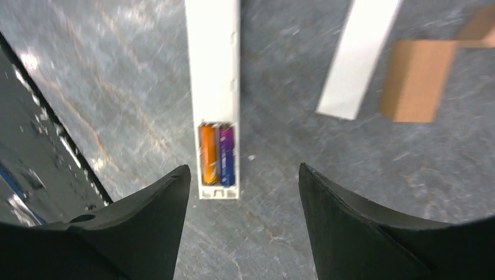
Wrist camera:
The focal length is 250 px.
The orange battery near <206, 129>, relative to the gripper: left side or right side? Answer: Relative to my fingers, the orange battery near <206, 129> is on my left.
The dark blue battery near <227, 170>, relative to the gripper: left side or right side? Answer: Relative to my fingers, the dark blue battery near <227, 170> is on my left.
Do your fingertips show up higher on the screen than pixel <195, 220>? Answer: Yes.
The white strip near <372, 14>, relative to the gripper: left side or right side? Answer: Relative to my fingers, the white strip near <372, 14> is on my right.
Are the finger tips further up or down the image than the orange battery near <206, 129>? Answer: The finger tips are further down in the image.
